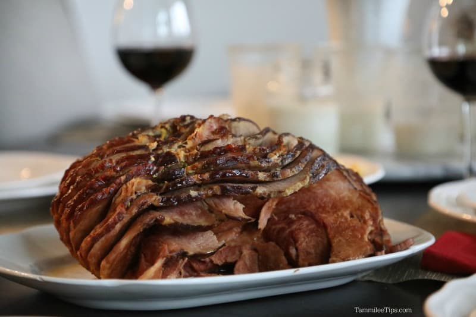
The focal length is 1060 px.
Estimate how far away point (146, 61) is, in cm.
128.3
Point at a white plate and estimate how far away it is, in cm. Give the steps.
Position in the image: (362, 167)
Endpoints: (334, 155), (382, 176)
Size in pixels = sqrt((382 - 334)^2 + (176 - 155)^2) = 52 px
True size: about 5.3 cm
Distance = focal length * true size / size in pixels = 1060 * 5.3 / 52 = 108.0 cm
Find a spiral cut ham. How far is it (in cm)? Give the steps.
Position in the image: (215, 204)
Endpoints: (54, 201), (378, 207)
Size in pixels = sqrt((378 - 54)^2 + (207 - 201)^2) = 324 px
True size: about 23.3 cm
Distance = focal length * true size / size in pixels = 1060 * 23.3 / 324 = 76.2 cm
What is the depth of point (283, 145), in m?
0.770
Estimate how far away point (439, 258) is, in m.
0.794
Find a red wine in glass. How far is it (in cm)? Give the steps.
Position in the image: (155, 63)
Endpoints: (122, 63), (189, 62)
Size in pixels = sqrt((189 - 122)^2 + (63 - 62)^2) = 67 px
True size: about 8.2 cm
Distance = focal length * true size / size in pixels = 1060 * 8.2 / 67 = 129.7 cm
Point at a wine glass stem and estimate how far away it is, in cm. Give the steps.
Position in the image: (467, 138)
Endpoints: (466, 100), (467, 178)
Size in pixels = sqrt((467 - 466)^2 + (178 - 100)^2) = 78 px
True size: about 8.1 cm
Distance = focal length * true size / size in pixels = 1060 * 8.1 / 78 = 110.1 cm
